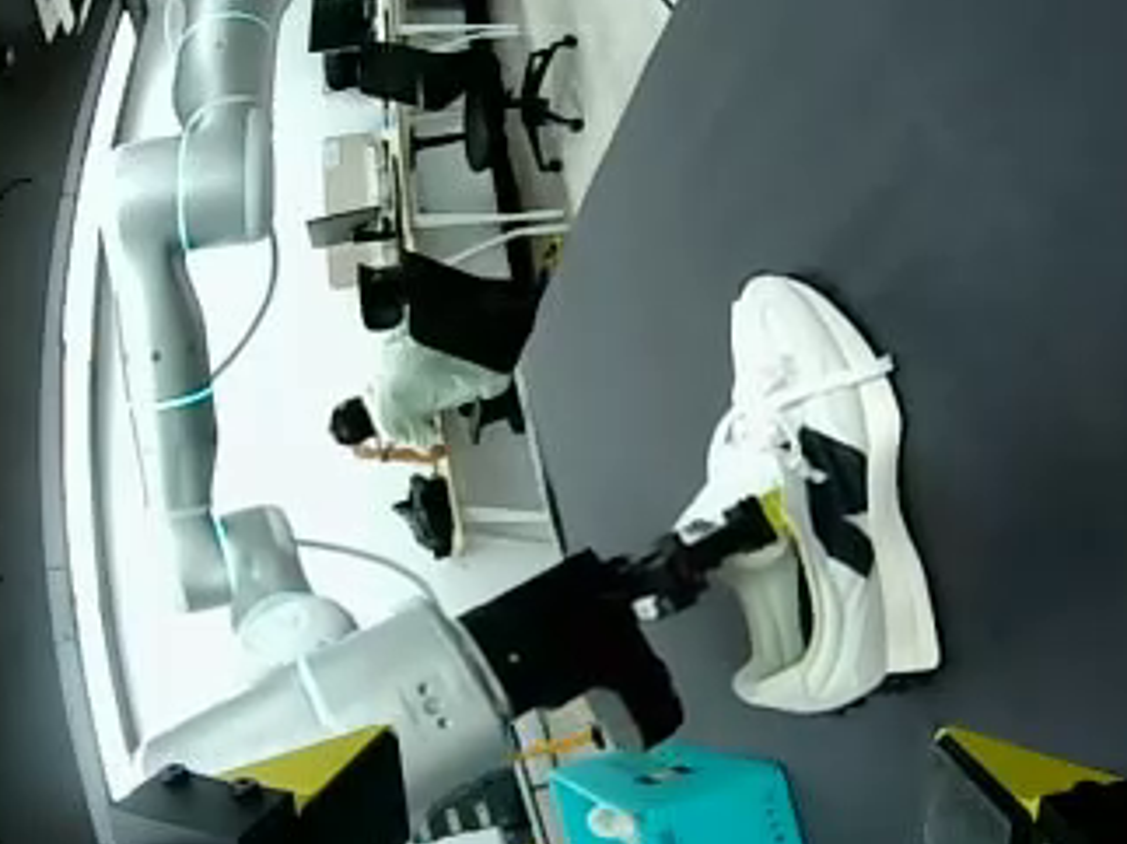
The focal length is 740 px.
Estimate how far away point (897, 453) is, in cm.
45.2
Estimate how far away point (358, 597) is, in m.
3.18
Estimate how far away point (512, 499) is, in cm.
330.3
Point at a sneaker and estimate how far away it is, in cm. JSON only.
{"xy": [834, 600], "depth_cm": 41.8}
